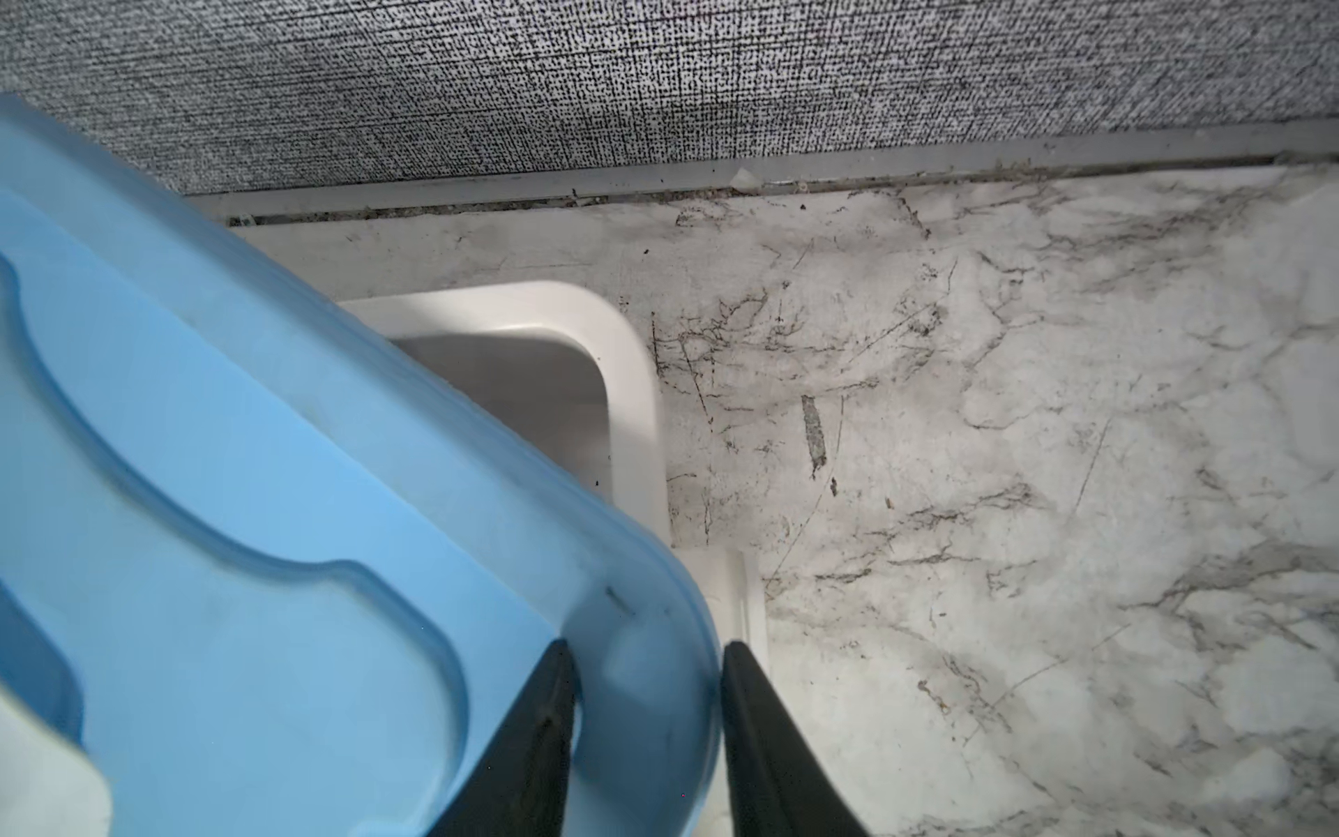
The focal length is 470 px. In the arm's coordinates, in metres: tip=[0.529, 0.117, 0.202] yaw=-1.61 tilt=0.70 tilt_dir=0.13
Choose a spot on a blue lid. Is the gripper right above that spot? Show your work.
Blue lid: at (300, 562)
Going straight down, the gripper lands at: (644, 669)
Gap right in the image: about -0.083 m
Gap up in the image: about 0.018 m
Image right, in the arm's axes = (cos(yaw), sin(yaw)) = (cos(-1.61), sin(-1.61)) = (-0.039, -0.999)
Image up, in the arm's axes = (-sin(yaw), cos(yaw)) = (0.999, -0.039)
Move = gap right * image right + gap up * image up = -0.083 * (-0.039, -0.999) + 0.018 * (0.999, -0.039) = (0.021, 0.082) m
Target = tip + move = (0.529, 0.117) + (0.021, 0.082) = (0.550, 0.199) m
Distance to move = sqrt(0.021^2 + 0.082^2) = 0.085 m
Lined up (within 0.02 m)? 0.085 >= 0.02, so no
